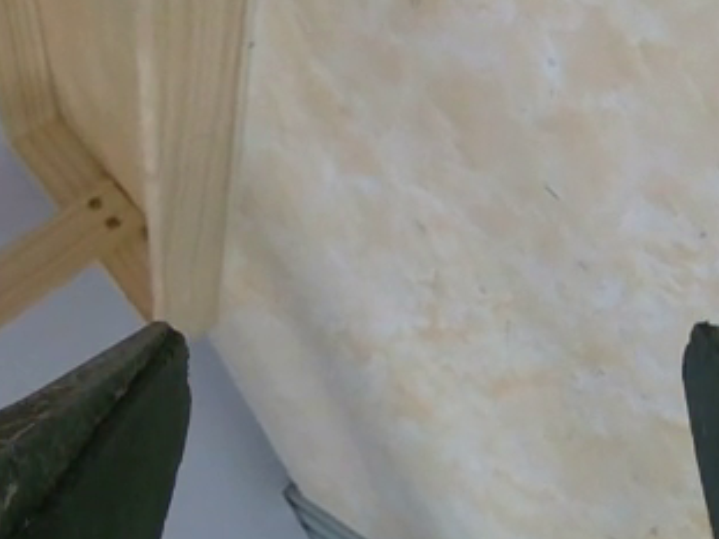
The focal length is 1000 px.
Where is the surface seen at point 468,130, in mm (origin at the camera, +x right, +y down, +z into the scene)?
(41, -52, 370)

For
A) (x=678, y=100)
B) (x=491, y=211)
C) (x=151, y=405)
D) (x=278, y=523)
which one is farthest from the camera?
(x=278, y=523)

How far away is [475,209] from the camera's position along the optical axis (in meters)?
0.399

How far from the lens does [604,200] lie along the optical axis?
326 millimetres

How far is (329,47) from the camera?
0.420 m

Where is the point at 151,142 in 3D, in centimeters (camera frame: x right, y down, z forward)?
(-10.3, -6.4, 51.2)

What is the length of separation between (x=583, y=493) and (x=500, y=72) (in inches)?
8.89

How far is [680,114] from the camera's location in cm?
27.3

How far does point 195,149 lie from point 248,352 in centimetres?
31.1

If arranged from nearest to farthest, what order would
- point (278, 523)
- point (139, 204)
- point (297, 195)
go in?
point (297, 195) < point (139, 204) < point (278, 523)

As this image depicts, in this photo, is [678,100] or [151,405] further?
[678,100]

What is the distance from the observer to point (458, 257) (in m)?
0.435

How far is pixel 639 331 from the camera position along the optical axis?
35.4 cm

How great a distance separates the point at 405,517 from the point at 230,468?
0.992ft

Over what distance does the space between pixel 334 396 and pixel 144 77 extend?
0.311 metres

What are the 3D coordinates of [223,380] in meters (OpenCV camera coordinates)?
(-0.126, 0.103, 0.975)

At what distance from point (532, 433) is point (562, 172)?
0.593ft

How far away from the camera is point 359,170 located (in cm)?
46.7

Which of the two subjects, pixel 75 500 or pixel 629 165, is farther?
pixel 629 165

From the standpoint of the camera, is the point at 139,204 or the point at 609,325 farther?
the point at 139,204

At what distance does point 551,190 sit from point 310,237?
0.772ft

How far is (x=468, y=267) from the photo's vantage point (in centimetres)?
43.3

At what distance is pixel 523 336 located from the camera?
428 millimetres
